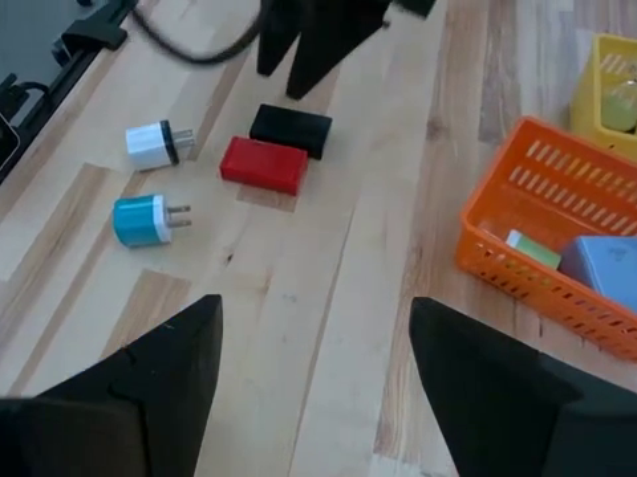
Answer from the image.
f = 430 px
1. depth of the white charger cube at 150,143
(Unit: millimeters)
318
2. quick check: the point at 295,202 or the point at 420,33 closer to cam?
point at 295,202
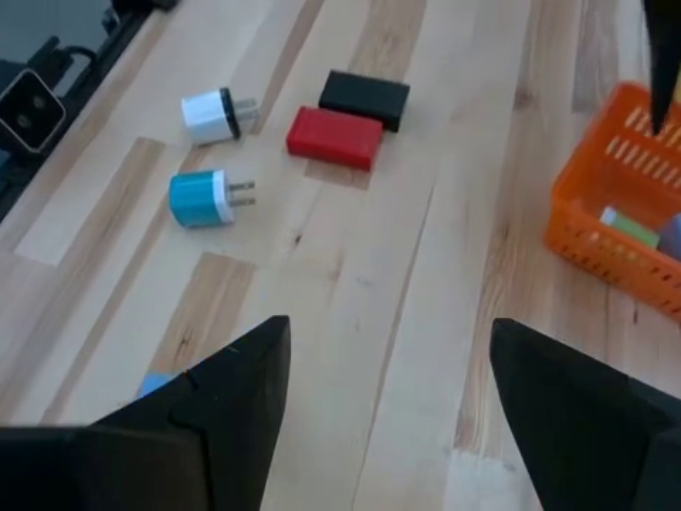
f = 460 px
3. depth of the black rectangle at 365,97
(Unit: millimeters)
340
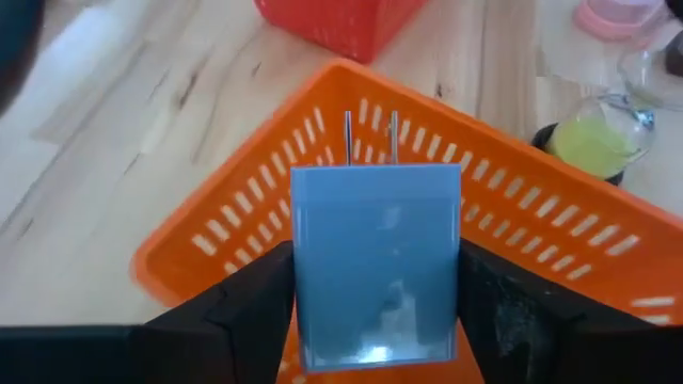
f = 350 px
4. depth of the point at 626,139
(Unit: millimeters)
152
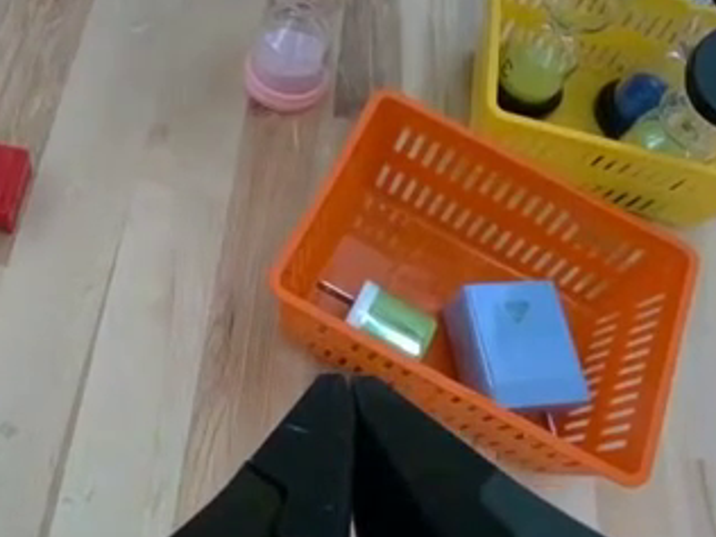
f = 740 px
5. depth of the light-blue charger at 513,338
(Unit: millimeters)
314
